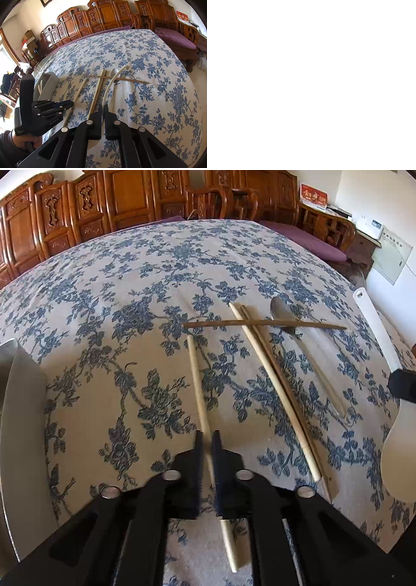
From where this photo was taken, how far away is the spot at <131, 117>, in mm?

Approximately 160 mm.

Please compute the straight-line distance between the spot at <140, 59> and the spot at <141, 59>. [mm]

Approximately 7 mm.

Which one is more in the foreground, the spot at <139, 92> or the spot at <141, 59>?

The spot at <139, 92>.

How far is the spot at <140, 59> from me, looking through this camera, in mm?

Approximately 259 mm.

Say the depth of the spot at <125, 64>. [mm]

Approximately 263 mm.

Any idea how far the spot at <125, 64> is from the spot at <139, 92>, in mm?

Approximately 117 mm.

